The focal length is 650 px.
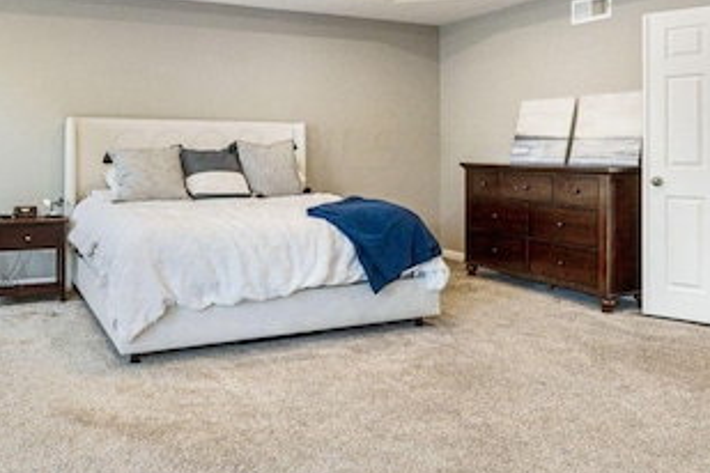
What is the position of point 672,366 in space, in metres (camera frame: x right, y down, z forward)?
(1.53, 0.61, 3.64)

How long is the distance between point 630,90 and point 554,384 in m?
2.76

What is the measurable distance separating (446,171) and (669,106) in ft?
8.17

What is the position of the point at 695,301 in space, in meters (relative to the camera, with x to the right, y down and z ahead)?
(2.06, 0.36, 4.52)

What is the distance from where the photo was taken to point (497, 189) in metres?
5.42

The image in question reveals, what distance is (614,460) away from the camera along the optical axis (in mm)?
2570

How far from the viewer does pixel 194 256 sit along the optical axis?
328 centimetres

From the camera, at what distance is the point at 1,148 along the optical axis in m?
4.55

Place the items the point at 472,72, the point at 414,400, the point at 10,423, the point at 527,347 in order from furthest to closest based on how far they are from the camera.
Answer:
the point at 472,72 > the point at 527,347 > the point at 414,400 > the point at 10,423

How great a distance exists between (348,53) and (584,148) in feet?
7.27

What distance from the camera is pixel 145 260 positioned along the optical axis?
316cm

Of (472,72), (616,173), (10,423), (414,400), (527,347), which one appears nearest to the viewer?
(10,423)

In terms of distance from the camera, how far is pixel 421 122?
6578mm

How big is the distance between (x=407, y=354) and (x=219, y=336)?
3.28 ft

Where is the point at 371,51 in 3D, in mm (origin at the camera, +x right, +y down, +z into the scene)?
(133, -1803, 6190)

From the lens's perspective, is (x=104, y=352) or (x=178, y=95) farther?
(x=178, y=95)

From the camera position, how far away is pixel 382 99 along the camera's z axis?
249 inches

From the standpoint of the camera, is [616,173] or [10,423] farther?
[616,173]

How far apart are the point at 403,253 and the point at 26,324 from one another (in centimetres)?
234

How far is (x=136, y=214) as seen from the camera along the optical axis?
3.72 metres

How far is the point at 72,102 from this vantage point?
4770 mm

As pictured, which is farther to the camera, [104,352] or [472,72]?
[472,72]

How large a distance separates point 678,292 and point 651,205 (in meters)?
0.56
